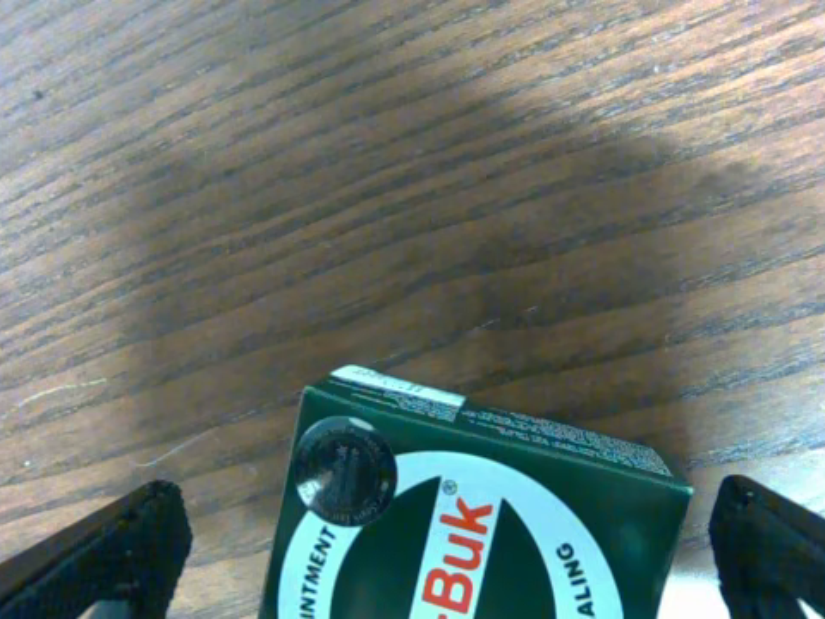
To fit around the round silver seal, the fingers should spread 18 mm.
